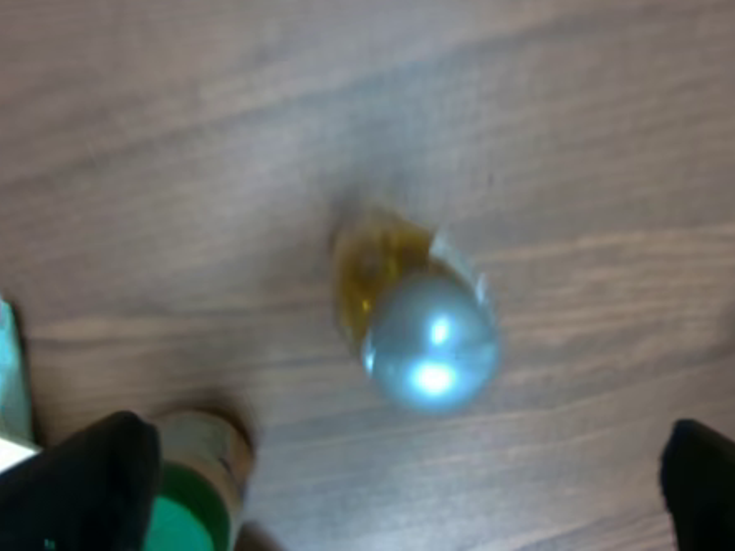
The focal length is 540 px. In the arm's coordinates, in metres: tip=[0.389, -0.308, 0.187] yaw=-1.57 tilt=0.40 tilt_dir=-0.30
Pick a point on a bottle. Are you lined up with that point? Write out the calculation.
Bottle: pixel (419, 328)
Going straight down, the gripper lands at: (384, 392)
Offset right in the image ≈ 0.007 m
Offset up in the image ≈ 0.015 m
Image right, in the arm's axes = (cos(yaw), sin(yaw)) = (cos(-1.57), sin(-1.57)) = (0.001, -1.000)
Image up, in the arm's axes = (-sin(yaw), cos(yaw)) = (1.000, 0.001)
Move = offset right × image right + offset up × image up = 0.007 × (0.001, -1.000) + 0.015 × (1.000, 0.001) = (0.015, -0.007) m
New position = tip + move = (0.389, -0.308) + (0.015, -0.007) = (0.404, -0.315) m
Distance to move = √(0.015² + (-0.007)²) = 0.017 m
Lined up (within 0.02 m)? 0.017 < 0.02, so yes
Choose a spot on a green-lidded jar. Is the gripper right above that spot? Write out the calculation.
Green-lidded jar: pixel (206, 449)
Going straight down, the gripper lands at: (384, 392)
Offset right in the image ≈ -0.071 m
Offset up in the image ≈ -0.067 m
Image right, in the arm's axes = (cos(yaw), sin(yaw)) = (cos(-1.57), sin(-1.57)) = (0.001, -1.000)
Image up, in the arm's axes = (-sin(yaw), cos(yaw)) = (1.000, 0.001)
Move = offset right × image right + offset up × image up = -0.071 × (0.001, -1.000) + (-0.067) × (1.000, 0.001) = (-0.067, 0.071) m
New position = tip + move = (0.389, -0.308) + (-0.067, 0.071) = (0.322, -0.237) m
Distance to move = √((-0.067)² + 0.071²) = 0.098 m
Lined up (within 0.02 m)? 0.098 ≥ 0.02, so no
